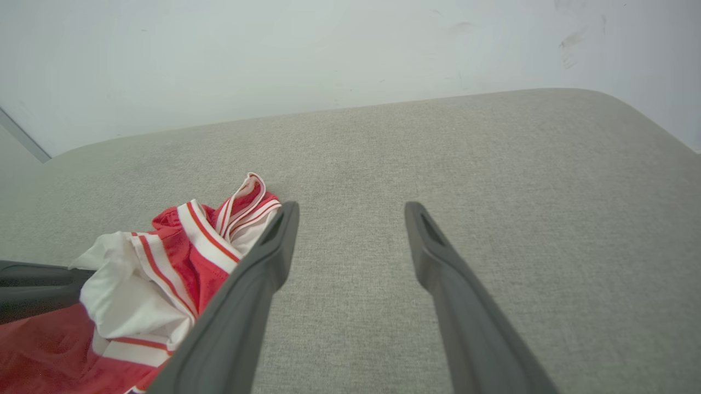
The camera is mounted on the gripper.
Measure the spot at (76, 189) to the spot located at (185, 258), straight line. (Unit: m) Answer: 0.351
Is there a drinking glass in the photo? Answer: No, there isn't.
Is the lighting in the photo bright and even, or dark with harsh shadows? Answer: The lighting is fairly bright and even, without harsh shadows.
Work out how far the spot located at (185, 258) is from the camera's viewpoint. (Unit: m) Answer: 0.196
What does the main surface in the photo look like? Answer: It is a plain grey surface with a fine, fabric-like texture.
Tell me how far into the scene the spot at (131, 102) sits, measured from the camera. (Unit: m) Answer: 0.655
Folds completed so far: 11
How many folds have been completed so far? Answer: So far, 11 folds have been completed.
